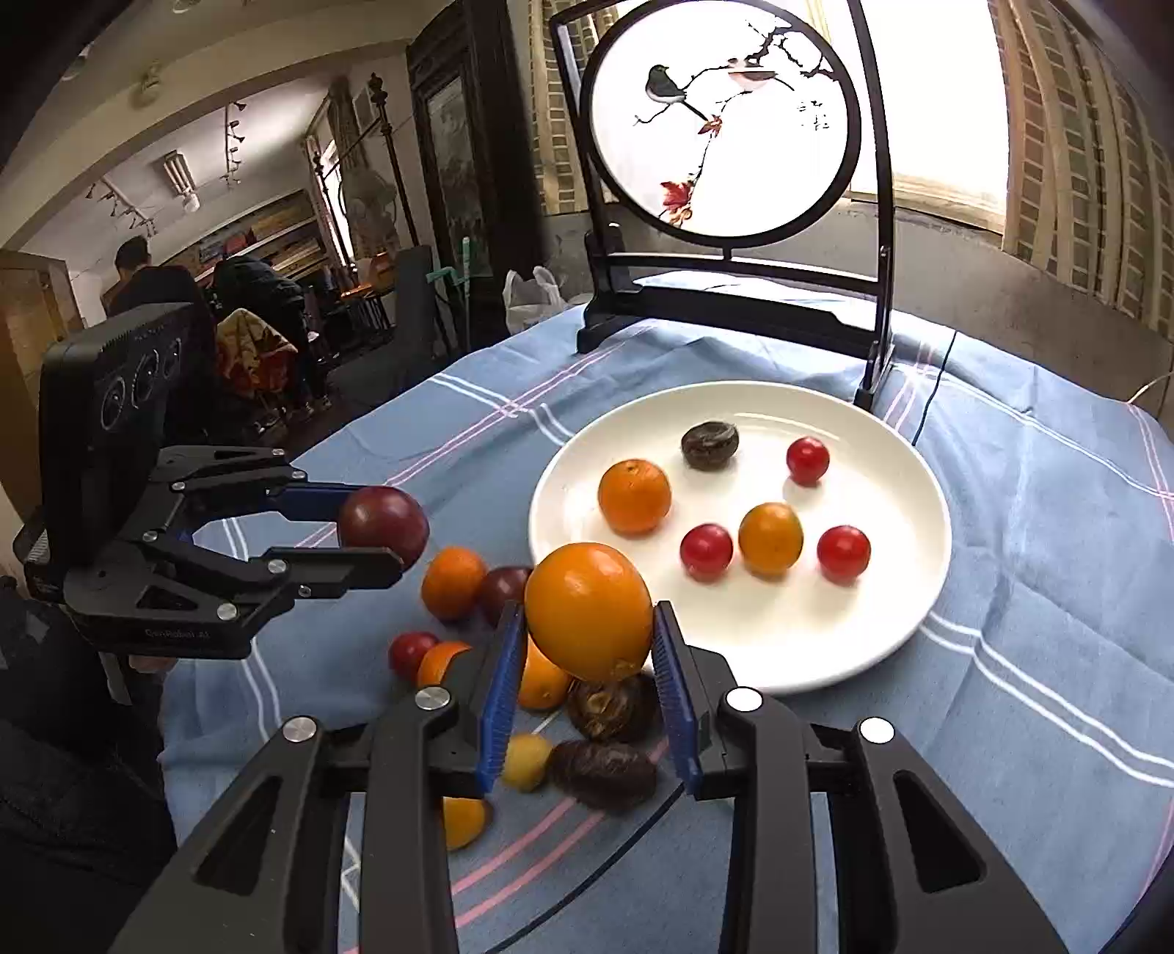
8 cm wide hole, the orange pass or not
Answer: yes
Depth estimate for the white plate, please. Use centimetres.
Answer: ~16.1 cm
